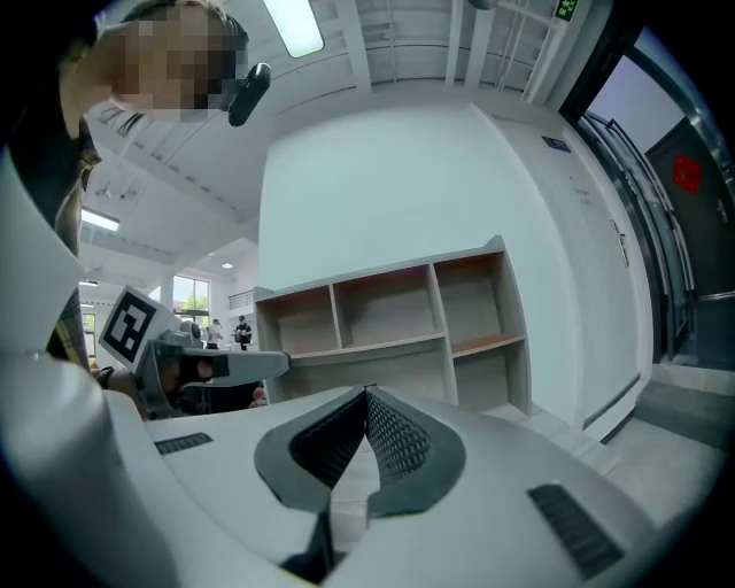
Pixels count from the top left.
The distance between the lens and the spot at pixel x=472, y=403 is 0.523m.
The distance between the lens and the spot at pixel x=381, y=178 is 0.681m.
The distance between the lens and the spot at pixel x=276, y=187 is 0.783m.
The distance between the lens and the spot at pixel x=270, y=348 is 0.614m.
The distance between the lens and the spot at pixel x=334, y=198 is 0.705m.
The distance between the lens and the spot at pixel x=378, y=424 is 0.087m.
